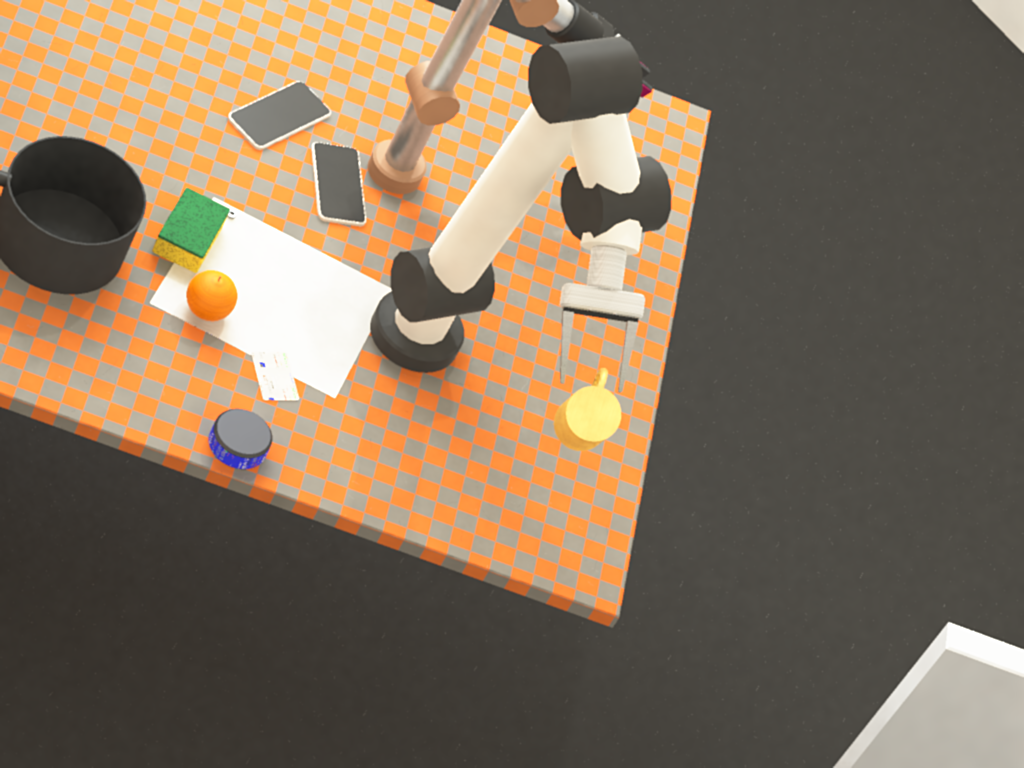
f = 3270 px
Input: Does the sponge seen at (191, 230) sit beyond the 8 m mark from the camera? Write 1 for yes and 0 for no.
Output: 0
Input: How far back from the lens is the mug seen at (588, 416) in meters? A rough figure will do.
Output: 4.4
Input: depth from camera for the pot seen at (68, 214)
I need it in meters. A rough figure will do.
Output: 4.7
Input: Need depth of point (527, 620) from the camera. I need it in meters. A rough figure will do.
Output: 5.7
Input: Kindly provide the distance between the mug seen at (588, 416) and the phone seen at (279, 115). I need it in meters. A rough figure will do.
Output: 0.9
Input: Along the viewing direction, how far away is the phone seen at (279, 115) in meters? A rough figure will do.
Output: 5.0
Input: between point (936, 407) and point (489, 229) which is further from camera
Output: point (936, 407)
